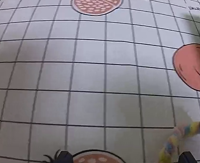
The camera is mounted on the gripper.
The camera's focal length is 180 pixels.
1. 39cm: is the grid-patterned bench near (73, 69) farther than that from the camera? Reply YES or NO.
NO.
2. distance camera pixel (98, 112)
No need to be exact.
14cm.
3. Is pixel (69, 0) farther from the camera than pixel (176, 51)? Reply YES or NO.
YES.
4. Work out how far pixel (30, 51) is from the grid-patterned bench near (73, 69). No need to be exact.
5cm.
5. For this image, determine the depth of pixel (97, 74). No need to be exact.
16cm.
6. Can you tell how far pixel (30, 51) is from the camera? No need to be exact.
17cm.
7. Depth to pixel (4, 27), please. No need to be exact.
19cm.
